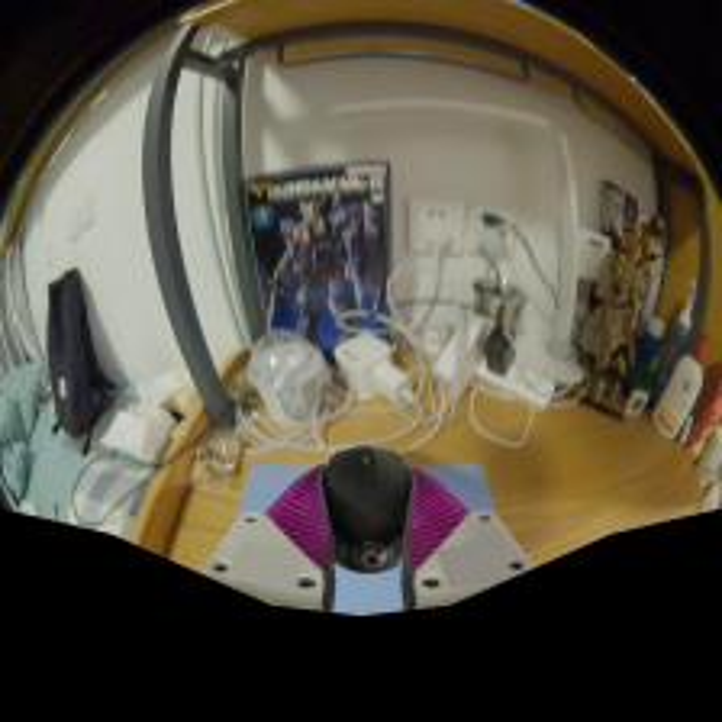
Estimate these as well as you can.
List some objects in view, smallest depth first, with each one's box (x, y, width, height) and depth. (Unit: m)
blue mouse pad: [239, 464, 254, 152]; 0.182 m
clear plastic bag: [190, 432, 52, 58]; 0.289 m
clear plastic container: [248, 329, 84, 96]; 0.316 m
white power adapter: [435, 316, 55, 87]; 0.330 m
white power strip: [474, 358, 80, 55]; 0.332 m
Gundam model box: [245, 161, 145, 200]; 0.339 m
white power adapter: [335, 332, 78, 71]; 0.365 m

